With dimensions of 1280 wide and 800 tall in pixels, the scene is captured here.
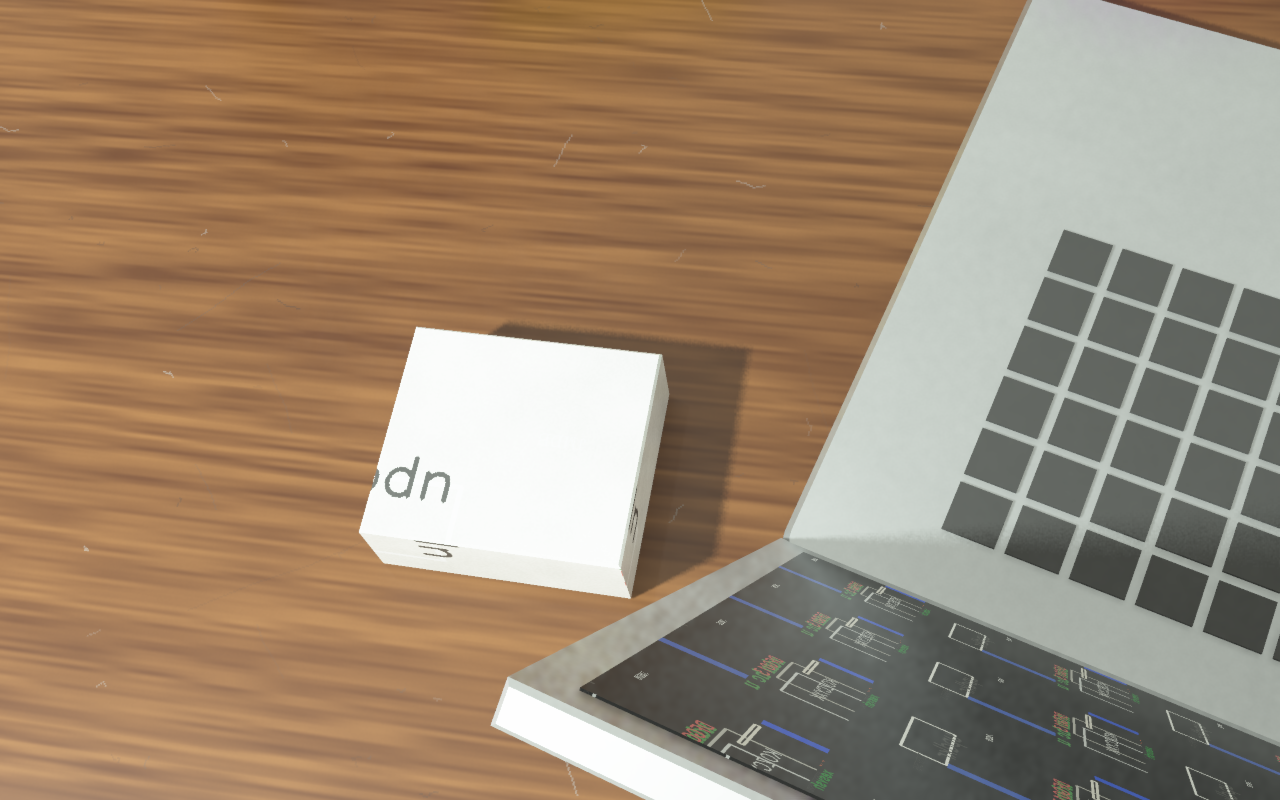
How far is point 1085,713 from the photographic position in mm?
318

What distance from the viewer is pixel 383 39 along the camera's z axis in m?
0.524

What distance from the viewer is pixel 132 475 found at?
0.453 metres

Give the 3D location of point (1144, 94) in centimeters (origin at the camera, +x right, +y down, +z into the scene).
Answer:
(16.9, -10.3, 46.4)

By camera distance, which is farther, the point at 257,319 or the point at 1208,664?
the point at 257,319

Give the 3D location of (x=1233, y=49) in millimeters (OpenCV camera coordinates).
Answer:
(201, -119, 469)

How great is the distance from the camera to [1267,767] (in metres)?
0.330

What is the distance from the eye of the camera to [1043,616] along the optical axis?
1.281ft

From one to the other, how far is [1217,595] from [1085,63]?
0.623ft

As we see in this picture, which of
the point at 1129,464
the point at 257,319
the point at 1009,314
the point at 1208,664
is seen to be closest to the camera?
the point at 1208,664

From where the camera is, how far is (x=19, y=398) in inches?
18.51

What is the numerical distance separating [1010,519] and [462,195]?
0.718 feet

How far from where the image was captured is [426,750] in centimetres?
40.3

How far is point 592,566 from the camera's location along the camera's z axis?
0.395 metres

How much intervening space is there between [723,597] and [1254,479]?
0.186 m

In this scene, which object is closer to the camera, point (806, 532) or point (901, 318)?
point (806, 532)

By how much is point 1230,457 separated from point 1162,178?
99 millimetres

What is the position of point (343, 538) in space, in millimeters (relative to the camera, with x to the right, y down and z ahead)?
(-93, 44, 435)

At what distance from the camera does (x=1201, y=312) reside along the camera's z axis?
42.6 cm

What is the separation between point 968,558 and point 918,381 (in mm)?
59

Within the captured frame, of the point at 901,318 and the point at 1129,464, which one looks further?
the point at 901,318

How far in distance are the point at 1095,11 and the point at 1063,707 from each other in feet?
0.889

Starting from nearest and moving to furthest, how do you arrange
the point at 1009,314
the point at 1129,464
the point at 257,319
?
the point at 1129,464 → the point at 1009,314 → the point at 257,319
